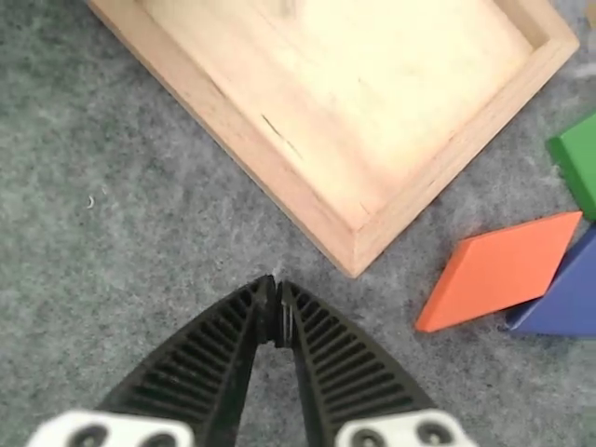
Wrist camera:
(1) Estimate the camera's range to the surface at (530, 157). Use inches.
Solution: 6.3 inches
(2) Would you say the surface at (184, 155) lies more than 10 inches from where the camera is?
Solution: nope
(3) Estimate how far from the lens the surface at (376, 277) is. Use inches.
Solution: 5.7 inches
(4) I need the actual distance from the surface at (113, 201) to the surface at (376, 277), not the on-screen one. Use inches.
Solution: 3.5 inches
(5) Pick the nearer of the surface at (113, 201) and the surface at (250, 348).
Solution: the surface at (250, 348)
(6) Checking: how far is the surface at (283, 394) from my camera right now? Use inches.
Solution: 5.4 inches
(7) Could you work out the distance between the surface at (184, 155) and the surface at (250, 348)? Use inches.
Solution: 2.6 inches
